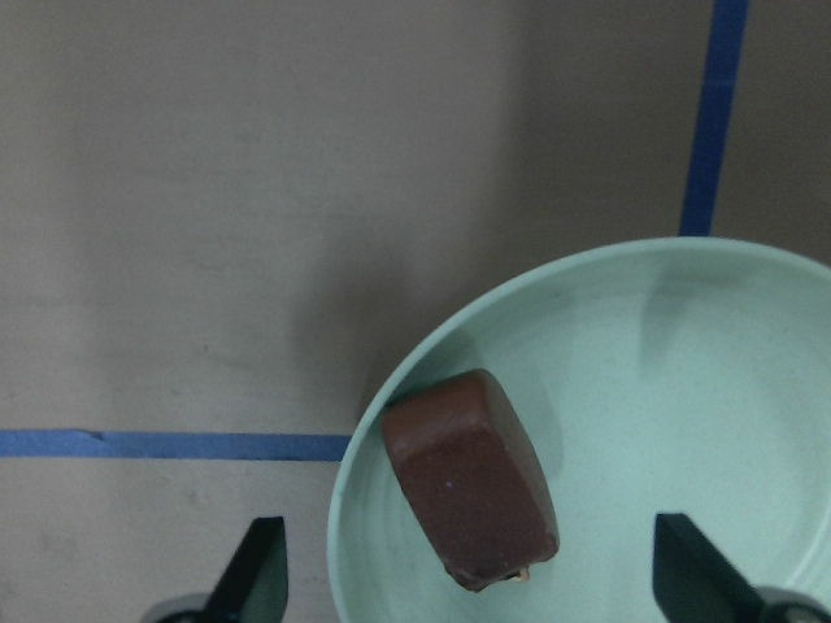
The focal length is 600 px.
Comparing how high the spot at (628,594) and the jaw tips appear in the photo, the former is lower.
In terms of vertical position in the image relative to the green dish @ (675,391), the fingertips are further down.
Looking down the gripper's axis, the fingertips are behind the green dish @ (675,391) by 40 mm.
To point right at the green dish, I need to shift 72 mm right and 28 mm up.
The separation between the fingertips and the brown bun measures 14 mm.
